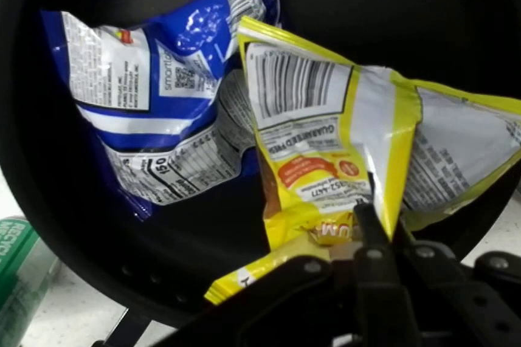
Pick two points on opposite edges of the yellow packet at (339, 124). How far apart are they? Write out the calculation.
Real size ~ 6.0 cm
Edge pixels: (256, 136), (420, 113)
Size in the image = sqrt((420 - 256)**2 + (136 - 113)**2) = 166 px
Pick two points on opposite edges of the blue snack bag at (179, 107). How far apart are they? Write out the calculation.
Real size ~ 9.7 cm
Edge pixels: (161, 15), (196, 194)
Size in the image = sqrt((196 - 161)**2 + (194 - 15)**2) = 182 px
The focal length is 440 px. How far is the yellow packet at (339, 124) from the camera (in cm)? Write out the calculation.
Distance from the camera = focal length * real size / size in the image = 440 * 6.0 / 166 = 15.9 cm
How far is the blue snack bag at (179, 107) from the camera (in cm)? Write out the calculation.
Distance from the camera = focal length * real size / size in the image = 440 * 9.7 / 182 = 23.5 cm
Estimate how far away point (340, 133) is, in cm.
15.6
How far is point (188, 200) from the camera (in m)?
0.298
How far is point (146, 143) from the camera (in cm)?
22.4
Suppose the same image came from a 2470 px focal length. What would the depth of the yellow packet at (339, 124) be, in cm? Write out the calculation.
Distance from the camera = focal length * real size / size in the image = 2470 * 6.0 / 166 = 89.3 cm
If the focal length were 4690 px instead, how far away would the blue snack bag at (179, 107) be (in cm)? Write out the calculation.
Distance from the camera = focal length * real size / size in the image = 4690 * 9.7 / 182 = 250.0 cm
